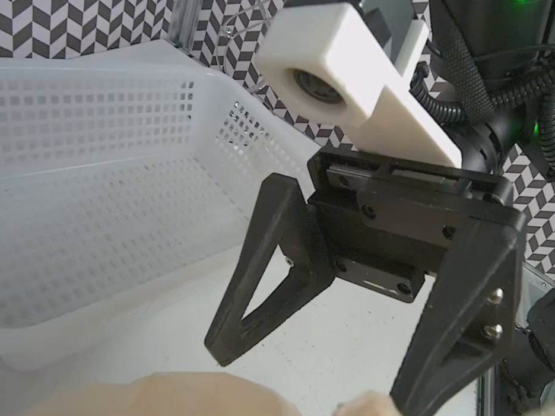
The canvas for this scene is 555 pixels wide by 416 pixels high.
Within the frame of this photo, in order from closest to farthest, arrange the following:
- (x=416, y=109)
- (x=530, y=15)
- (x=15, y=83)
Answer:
1. (x=416, y=109)
2. (x=530, y=15)
3. (x=15, y=83)

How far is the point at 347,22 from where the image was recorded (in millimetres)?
113

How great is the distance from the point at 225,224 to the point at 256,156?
9.4 cm

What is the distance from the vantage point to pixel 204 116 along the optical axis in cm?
58.0

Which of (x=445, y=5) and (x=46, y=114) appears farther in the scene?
(x=46, y=114)

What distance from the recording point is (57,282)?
1.338 ft

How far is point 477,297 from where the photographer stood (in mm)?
128

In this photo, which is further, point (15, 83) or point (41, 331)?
point (15, 83)

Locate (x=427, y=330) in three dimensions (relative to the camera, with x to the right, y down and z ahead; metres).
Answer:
(0.053, 0.040, 0.132)

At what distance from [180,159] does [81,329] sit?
0.310m

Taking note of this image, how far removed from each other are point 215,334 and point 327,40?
0.126 metres

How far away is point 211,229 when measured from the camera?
51.7cm

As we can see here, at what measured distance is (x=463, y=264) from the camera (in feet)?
0.436

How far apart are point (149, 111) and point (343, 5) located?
459 millimetres

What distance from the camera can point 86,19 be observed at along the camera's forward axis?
2.066ft

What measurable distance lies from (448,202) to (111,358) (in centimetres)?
32.8

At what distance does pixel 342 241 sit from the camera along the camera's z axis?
0.210 metres

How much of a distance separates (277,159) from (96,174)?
8.25 inches

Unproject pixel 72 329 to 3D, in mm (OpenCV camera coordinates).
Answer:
(-132, 76, 299)

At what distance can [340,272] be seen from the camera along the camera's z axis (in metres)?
0.215

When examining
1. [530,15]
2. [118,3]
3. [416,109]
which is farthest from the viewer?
[118,3]

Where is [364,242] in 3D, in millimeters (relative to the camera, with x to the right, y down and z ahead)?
(46, 17, 198)
